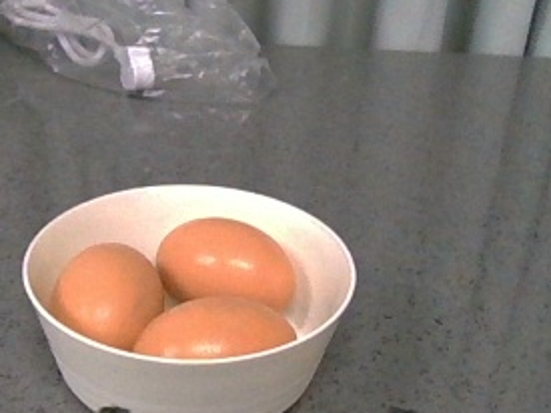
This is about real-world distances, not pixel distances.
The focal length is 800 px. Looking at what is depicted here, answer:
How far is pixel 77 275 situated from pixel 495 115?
0.38 m

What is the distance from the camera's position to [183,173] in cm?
46.5

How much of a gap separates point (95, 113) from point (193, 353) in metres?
0.33

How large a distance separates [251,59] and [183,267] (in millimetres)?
305

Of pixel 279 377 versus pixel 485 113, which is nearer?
pixel 279 377

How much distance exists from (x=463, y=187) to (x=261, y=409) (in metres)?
0.25

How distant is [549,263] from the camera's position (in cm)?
40.1

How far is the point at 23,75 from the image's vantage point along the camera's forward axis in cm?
59.4

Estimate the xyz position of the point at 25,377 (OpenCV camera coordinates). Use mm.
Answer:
(-95, 65, 291)

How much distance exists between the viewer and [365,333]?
1.099ft

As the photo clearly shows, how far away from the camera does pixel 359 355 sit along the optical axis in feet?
1.06

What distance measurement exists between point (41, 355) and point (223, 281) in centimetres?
7.8

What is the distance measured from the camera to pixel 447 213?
440mm

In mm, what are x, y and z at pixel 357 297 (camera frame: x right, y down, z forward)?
(36, 41, 360)

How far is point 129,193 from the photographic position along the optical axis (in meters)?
0.33

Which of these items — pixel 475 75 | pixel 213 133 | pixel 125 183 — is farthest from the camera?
pixel 475 75

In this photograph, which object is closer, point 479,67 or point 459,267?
point 459,267

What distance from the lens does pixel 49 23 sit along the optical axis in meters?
0.63

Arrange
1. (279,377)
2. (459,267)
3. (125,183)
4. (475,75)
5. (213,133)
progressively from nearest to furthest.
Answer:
(279,377) → (459,267) → (125,183) → (213,133) → (475,75)

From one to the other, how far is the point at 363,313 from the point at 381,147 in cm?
19.1

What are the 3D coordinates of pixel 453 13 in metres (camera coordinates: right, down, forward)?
(0.154, -0.168, 0.732)

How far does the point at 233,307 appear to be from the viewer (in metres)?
0.27
